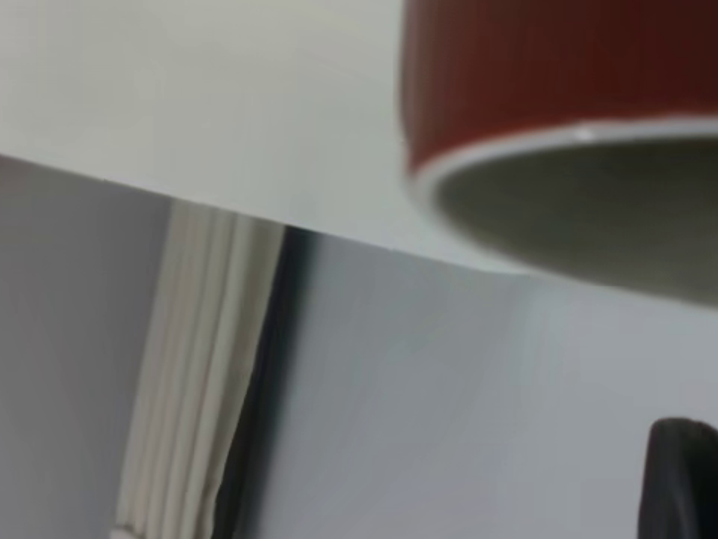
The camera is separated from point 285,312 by 110.2 cm.
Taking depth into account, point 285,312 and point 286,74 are 75.9 cm apart.
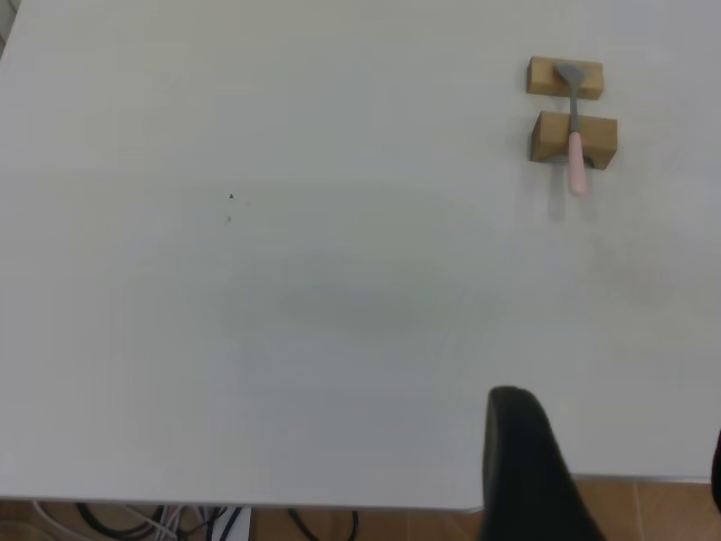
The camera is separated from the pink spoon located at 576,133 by 55.5 cm.
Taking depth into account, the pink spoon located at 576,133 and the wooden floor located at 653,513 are 90.5 cm apart.
